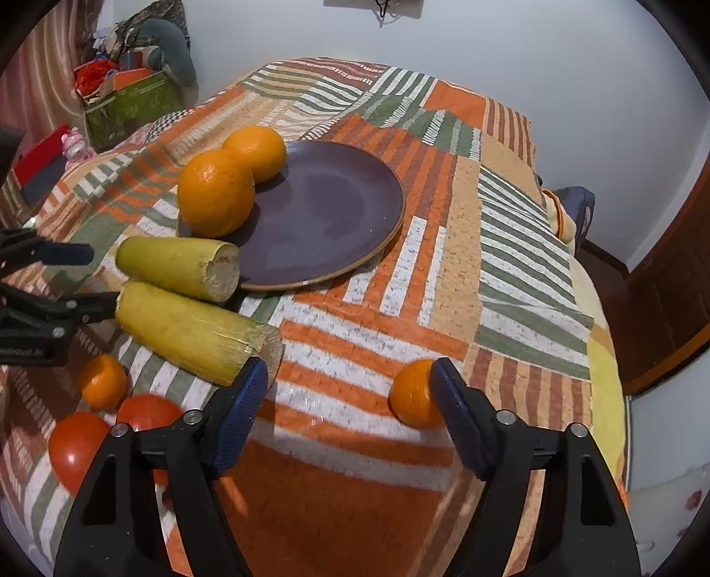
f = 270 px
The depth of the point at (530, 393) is 5.9 inches.
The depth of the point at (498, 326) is 6.5 inches.
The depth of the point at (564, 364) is 6.3 inches.
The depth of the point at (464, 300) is 6.8 inches.
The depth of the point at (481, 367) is 6.3 inches.
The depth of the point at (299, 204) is 8.7 inches.
